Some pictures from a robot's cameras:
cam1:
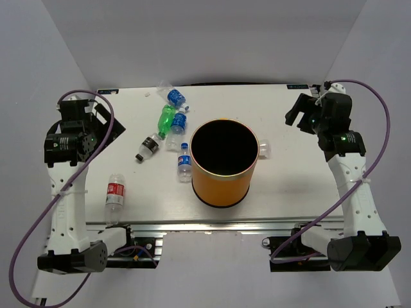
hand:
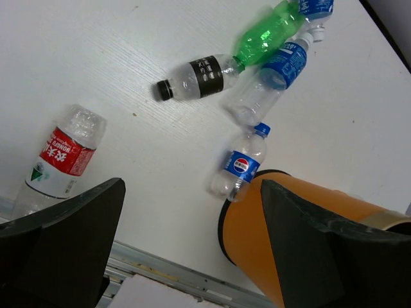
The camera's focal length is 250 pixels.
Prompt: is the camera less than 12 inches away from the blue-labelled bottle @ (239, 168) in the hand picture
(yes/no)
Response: no

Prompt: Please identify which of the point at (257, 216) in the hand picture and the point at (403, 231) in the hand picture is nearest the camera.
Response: point at (403, 231) in the hand picture

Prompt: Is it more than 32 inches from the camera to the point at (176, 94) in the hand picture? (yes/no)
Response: no

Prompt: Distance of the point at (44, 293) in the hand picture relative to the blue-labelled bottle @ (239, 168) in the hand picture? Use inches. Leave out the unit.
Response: 15.5

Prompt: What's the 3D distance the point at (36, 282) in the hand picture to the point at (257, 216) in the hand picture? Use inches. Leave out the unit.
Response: 15.6

